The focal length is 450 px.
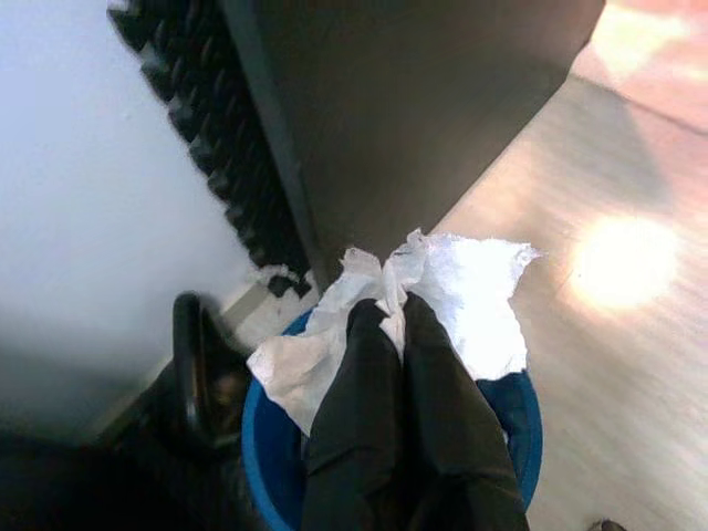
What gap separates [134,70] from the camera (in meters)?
0.407

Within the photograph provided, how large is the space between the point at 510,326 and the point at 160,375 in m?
0.732

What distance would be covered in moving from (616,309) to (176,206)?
71.0 centimetres

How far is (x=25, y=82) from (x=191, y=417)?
15.48 inches

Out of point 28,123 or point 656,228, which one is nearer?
point 28,123

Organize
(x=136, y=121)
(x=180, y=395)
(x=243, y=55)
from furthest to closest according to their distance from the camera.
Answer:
(x=180, y=395)
(x=136, y=121)
(x=243, y=55)

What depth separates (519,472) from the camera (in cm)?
42.8

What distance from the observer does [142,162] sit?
46.9 cm

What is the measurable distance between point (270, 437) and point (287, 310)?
32.0 centimetres

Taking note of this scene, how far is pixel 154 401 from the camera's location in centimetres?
71.3

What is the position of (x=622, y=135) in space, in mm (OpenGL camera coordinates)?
(553, 272, -920)

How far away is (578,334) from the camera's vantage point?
0.741m

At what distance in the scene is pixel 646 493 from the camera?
0.628 m

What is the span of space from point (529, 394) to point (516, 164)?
1.913 ft

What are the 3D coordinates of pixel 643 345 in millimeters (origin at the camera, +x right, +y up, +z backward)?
(469, -129, -725)

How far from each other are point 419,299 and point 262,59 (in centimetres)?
28.5

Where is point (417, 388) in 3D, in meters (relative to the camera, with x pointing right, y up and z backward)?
(0.010, -0.019, -0.069)

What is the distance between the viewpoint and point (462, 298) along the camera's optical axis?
10.5 centimetres

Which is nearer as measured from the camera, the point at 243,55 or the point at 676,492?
the point at 243,55

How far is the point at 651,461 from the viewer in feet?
2.124

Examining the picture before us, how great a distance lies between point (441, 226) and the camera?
850 millimetres

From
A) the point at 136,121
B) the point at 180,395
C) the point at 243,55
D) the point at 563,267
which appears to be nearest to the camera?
the point at 243,55
